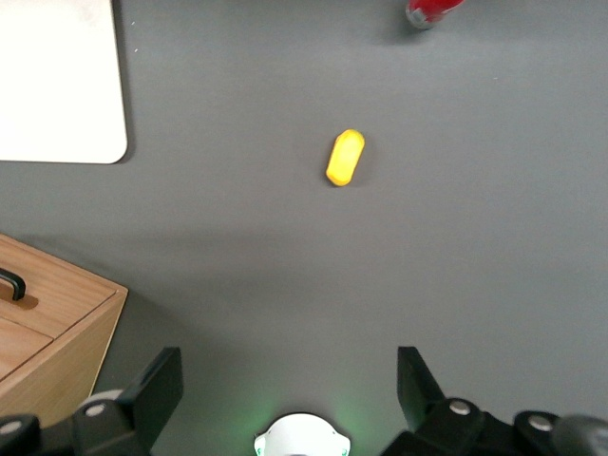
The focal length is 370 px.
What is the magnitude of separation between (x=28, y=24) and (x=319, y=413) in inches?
31.31

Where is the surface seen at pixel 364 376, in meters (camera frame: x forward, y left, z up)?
(0.677, -0.104, -0.275)

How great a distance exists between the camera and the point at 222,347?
2.181 ft

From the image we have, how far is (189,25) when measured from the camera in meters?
0.517

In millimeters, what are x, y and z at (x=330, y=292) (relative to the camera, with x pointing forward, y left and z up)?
(629, -37, -109)

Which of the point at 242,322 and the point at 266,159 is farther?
the point at 242,322

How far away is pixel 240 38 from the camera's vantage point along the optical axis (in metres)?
0.520

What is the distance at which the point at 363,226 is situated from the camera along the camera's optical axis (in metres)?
0.595

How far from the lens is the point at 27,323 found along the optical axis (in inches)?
19.22

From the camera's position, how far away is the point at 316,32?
0.516 metres

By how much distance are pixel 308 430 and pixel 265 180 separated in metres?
0.469

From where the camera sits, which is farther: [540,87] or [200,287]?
[200,287]

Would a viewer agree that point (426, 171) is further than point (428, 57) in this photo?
Yes

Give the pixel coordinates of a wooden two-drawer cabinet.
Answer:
(48, 332)

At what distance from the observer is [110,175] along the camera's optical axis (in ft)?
1.903

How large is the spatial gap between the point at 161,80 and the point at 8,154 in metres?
0.277

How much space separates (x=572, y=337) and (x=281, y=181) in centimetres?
58.2

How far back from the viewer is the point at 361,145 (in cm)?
52.6
